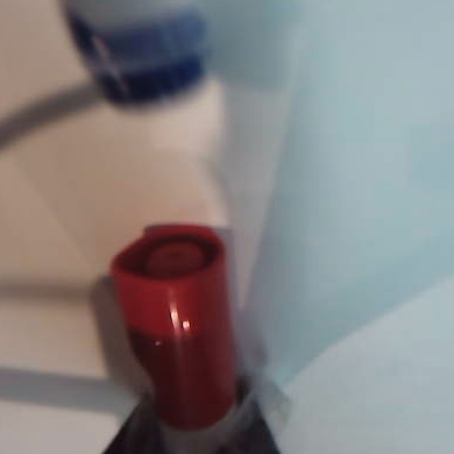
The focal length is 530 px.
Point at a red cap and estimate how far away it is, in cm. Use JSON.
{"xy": [165, 332], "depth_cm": 7.5}
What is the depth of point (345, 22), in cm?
6.6
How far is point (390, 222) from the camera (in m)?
0.08
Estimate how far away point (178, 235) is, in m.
0.09
